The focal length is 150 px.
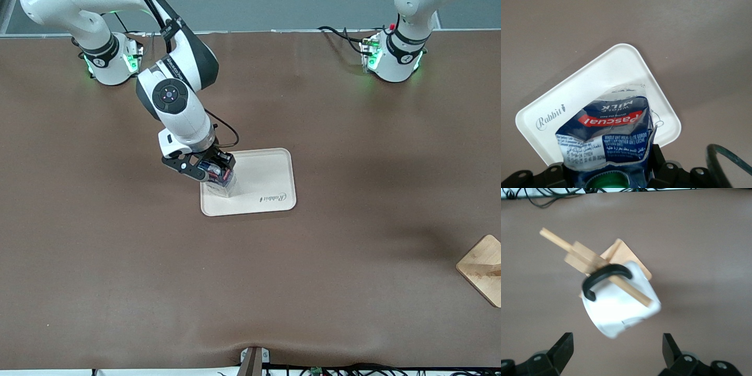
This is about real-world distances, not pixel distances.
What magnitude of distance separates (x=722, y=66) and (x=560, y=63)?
0.310 m

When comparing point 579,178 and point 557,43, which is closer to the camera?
point 579,178

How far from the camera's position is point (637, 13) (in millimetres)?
270

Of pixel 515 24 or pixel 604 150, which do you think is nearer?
pixel 604 150

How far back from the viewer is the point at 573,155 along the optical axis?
0.105 meters

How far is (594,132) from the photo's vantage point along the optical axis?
11.0 cm

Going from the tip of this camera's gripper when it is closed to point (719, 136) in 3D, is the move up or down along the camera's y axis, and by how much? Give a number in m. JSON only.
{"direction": "down", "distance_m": 0.026}

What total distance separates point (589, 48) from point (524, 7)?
0.142 meters

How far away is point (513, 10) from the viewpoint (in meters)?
0.284

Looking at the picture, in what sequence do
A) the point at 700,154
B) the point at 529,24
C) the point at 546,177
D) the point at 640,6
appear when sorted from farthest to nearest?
the point at 700,154 → the point at 529,24 → the point at 640,6 → the point at 546,177

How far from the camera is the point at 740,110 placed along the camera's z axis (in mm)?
293

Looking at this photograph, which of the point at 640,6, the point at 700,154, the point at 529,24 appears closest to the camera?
the point at 640,6

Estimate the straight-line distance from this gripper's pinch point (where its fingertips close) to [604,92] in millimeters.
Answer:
153

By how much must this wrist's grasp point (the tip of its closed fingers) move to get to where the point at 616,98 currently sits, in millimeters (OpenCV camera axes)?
(-2, -55, 16)

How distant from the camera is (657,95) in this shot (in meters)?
0.293

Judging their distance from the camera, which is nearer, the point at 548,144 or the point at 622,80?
the point at 622,80

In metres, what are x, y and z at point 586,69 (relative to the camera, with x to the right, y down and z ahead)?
(-0.080, -0.049, 0.293)

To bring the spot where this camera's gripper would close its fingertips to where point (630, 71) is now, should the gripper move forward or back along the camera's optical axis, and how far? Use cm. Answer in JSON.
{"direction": "forward", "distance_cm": 12.3}

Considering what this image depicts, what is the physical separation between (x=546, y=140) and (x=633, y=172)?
29.6 centimetres

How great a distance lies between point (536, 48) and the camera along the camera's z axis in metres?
0.296

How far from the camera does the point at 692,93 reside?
11.54 inches

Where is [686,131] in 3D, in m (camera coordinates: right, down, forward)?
(0.121, 0.075, 0.311)

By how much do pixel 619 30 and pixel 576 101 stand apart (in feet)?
0.532

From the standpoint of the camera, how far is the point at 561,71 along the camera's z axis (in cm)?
30.2

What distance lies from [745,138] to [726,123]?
51 mm

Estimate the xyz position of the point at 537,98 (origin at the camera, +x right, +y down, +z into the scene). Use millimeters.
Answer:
(-183, 9, 305)

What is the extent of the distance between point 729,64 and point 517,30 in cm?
40.6
